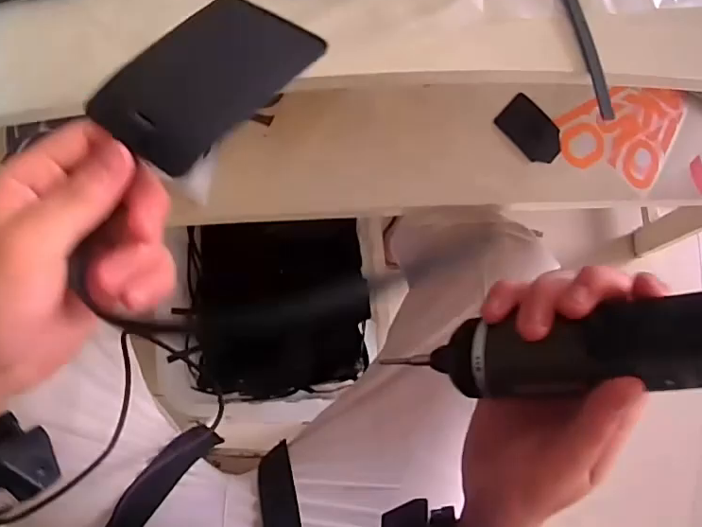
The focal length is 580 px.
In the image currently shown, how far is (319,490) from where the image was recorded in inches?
18.15

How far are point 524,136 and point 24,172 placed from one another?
23.90 inches

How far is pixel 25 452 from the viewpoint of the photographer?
0.23m

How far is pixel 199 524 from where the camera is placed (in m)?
0.44

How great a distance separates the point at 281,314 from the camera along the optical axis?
885 mm

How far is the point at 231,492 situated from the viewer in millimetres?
469

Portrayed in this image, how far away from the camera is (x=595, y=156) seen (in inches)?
27.01

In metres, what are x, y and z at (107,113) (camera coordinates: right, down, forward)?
(-0.098, -0.063, 0.220)

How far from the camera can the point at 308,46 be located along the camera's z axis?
24.7 centimetres

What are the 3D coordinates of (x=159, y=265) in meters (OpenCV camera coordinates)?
(-0.080, 0.001, 0.234)

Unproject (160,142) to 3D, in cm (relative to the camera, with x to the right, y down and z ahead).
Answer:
(-7.3, -4.8, 21.6)

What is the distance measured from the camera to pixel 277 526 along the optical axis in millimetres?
446

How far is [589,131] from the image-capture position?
68.8cm
